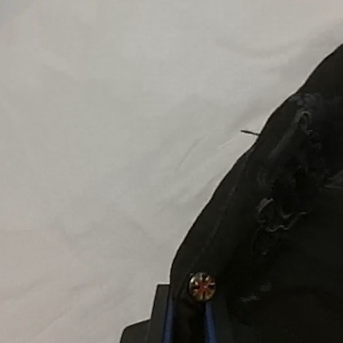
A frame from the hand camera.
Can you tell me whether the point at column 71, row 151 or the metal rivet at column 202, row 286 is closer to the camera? metal rivet at column 202, row 286
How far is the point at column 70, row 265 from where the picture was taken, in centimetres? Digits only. 26.5
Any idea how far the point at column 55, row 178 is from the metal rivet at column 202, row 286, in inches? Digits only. 9.1
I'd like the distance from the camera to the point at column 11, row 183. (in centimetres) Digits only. 33.0
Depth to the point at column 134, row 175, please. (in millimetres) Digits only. 291
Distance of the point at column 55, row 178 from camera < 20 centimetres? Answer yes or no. no
